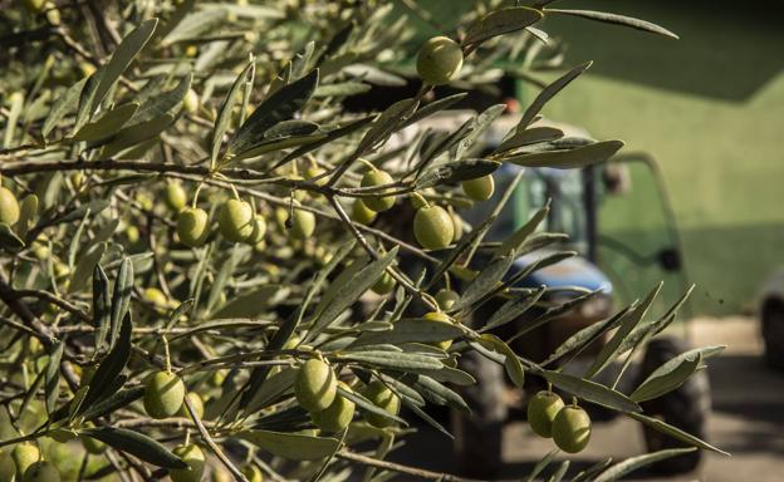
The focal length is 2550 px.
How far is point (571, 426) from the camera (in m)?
1.204
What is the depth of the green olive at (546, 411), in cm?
122.4
